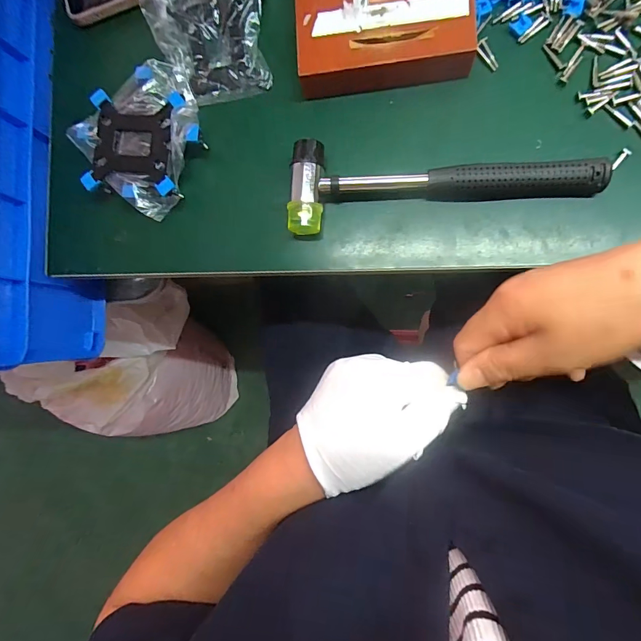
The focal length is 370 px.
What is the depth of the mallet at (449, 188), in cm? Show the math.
Edges: (291, 186), (607, 186)
True span ≈ 25.4 cm
Span in pixels = 607 - 291 = 316 px
Depth = focal length * true span / span in pixels = 370 * 25.4 / 316 = 29.7 cm
